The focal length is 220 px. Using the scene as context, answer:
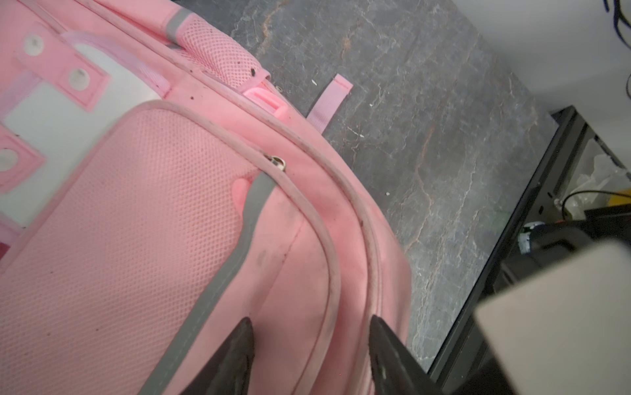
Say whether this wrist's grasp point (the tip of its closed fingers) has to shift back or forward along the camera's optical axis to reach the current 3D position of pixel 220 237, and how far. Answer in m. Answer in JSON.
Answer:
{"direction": "forward", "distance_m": 0.018}

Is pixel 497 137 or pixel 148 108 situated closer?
pixel 148 108

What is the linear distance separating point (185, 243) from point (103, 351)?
6.1cm

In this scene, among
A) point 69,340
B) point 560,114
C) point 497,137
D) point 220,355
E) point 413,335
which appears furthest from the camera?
point 560,114

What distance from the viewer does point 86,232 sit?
0.12 meters

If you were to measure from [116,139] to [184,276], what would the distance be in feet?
0.29

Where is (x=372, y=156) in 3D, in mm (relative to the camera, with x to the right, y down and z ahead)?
(76, -54, 286)

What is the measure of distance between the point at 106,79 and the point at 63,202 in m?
0.08

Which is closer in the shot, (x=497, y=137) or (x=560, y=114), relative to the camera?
(x=497, y=137)

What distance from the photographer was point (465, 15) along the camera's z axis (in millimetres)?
425

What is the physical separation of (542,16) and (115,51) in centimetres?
61.3

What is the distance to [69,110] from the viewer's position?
0.14 meters

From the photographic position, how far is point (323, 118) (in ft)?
0.91

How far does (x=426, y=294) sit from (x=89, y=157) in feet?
1.07

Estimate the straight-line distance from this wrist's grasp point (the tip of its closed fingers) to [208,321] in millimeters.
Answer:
50

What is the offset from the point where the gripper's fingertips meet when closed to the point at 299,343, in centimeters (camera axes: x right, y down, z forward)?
(-0.5, 0.7, 0.2)

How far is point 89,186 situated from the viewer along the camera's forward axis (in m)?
0.13

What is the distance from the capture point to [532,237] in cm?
29.3

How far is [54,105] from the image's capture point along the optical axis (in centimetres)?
13.6

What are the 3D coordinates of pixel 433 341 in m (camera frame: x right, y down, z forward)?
(0.140, 0.151, 0.254)

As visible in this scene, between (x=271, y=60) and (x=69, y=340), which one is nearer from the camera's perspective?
(x=69, y=340)

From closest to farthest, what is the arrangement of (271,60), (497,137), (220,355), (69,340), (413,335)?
(220,355)
(69,340)
(413,335)
(271,60)
(497,137)

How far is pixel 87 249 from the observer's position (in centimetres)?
11.8

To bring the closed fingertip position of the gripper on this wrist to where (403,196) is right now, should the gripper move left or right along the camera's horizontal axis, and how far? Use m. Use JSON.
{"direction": "right", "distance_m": 0.118}

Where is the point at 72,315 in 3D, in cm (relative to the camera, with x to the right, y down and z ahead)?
(-12.2, 5.4, 11.1)

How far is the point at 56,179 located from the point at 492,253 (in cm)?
44.2

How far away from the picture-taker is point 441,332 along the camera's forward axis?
259mm
